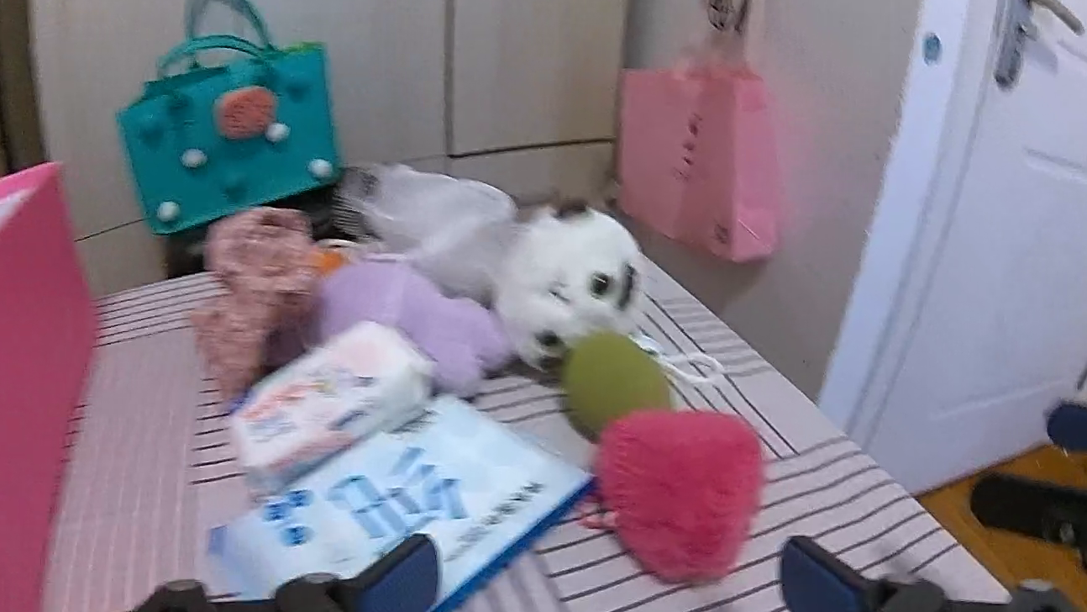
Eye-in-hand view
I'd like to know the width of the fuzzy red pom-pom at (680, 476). Somewhere near 54 millimetres.
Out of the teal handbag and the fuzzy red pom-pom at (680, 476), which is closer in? The fuzzy red pom-pom is nearer.
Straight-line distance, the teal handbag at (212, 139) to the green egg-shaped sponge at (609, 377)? They're about 743 millimetres apart.
